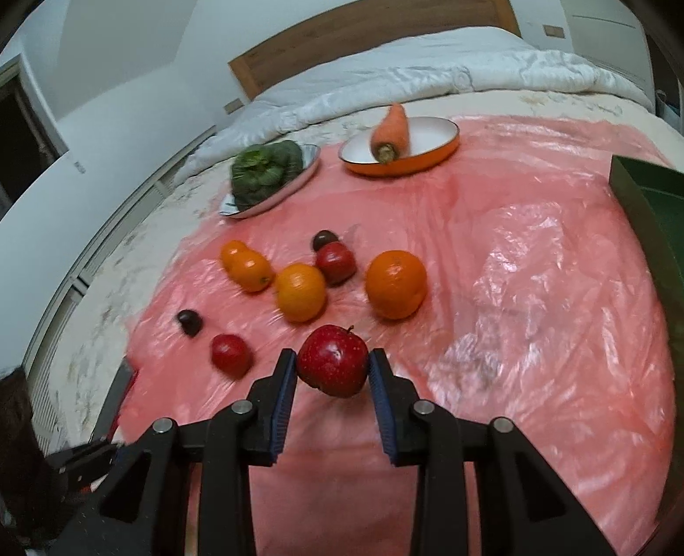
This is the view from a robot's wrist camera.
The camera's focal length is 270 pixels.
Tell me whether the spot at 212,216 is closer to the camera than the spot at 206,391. Nope
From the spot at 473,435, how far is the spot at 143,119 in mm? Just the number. 2024
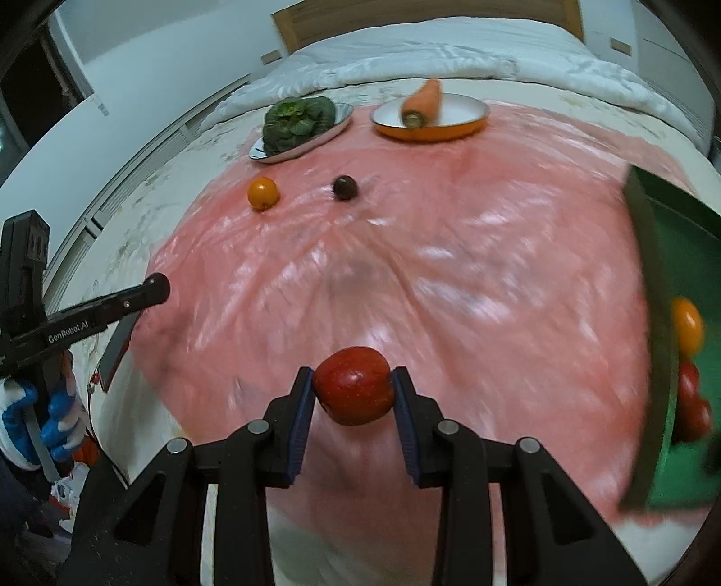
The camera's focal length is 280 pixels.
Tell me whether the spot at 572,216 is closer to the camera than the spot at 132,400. Yep
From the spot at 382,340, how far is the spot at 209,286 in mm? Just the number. 192
